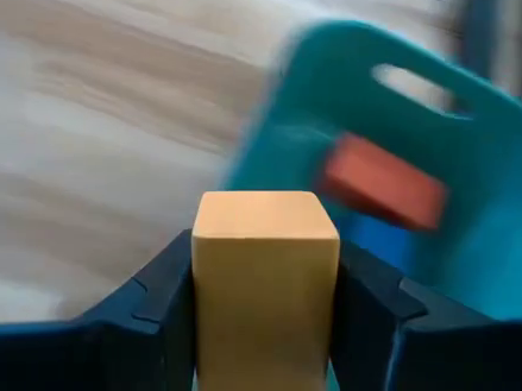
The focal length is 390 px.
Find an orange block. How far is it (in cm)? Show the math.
Position in the image: (265, 284)
Opposite edges: (195, 291), (334, 291)
Size in pixels = 334 - 195 = 139 px
Actual size ≈ 2.8 cm
Distance from the camera = focal length * actual size / size in pixels = 390 * 2.8 / 139 = 7.9 cm
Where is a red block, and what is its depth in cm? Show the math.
Position in the image: (382, 183)
Opposite edges: (327, 158), (441, 215)
Size in pixels = sqrt((441 - 327)^2 + (215 - 158)^2) = 127 px
Actual size ≈ 7.2 cm
Distance from the camera = focal length * actual size / size in pixels = 390 * 7.2 / 127 = 22.1 cm
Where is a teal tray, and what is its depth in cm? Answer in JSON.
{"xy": [490, 189], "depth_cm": 20.0}
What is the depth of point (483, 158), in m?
0.198
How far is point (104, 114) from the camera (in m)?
0.225
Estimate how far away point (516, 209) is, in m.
0.188
